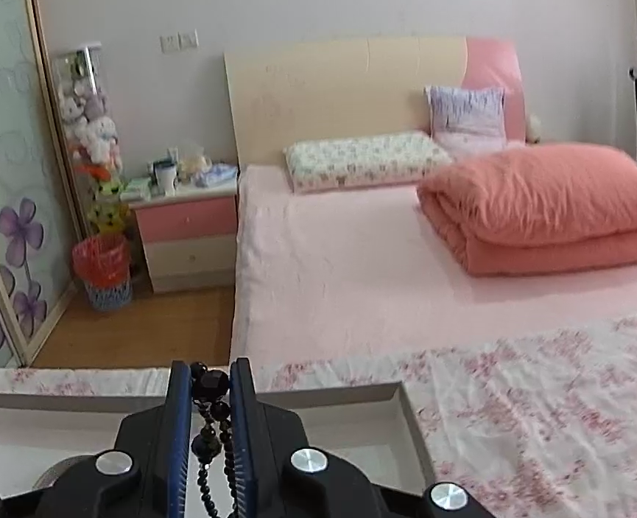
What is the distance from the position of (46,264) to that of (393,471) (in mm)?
1915

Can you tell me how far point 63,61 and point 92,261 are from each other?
3.075 feet

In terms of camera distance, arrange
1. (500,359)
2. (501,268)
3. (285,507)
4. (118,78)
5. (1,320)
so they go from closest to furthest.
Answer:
(285,507) → (500,359) → (501,268) → (1,320) → (118,78)

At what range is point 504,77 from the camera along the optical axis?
202.4 cm

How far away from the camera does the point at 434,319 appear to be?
953 mm

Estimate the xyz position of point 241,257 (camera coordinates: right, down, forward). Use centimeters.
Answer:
(-22.4, -0.4, 131.2)

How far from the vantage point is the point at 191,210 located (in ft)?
5.966

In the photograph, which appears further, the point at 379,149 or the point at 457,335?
the point at 379,149

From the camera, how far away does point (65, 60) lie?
65.91 inches

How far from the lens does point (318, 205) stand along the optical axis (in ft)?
5.146

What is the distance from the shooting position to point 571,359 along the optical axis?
1.130ft

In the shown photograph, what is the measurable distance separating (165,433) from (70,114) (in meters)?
2.045

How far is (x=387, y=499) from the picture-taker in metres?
0.075

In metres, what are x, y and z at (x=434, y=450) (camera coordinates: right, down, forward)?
(0.082, 0.124, 0.277)

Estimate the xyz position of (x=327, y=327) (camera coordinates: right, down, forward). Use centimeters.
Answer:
(2.1, 14.2, 94.8)

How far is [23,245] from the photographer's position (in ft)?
5.050

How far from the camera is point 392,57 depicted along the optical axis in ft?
6.403

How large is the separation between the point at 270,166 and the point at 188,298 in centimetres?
70.2

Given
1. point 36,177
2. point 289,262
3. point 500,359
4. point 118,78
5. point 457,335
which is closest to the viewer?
point 500,359

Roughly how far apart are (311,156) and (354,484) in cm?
180.0

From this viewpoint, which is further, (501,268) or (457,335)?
(501,268)

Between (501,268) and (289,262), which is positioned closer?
(501,268)

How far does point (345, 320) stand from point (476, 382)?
63.5 centimetres
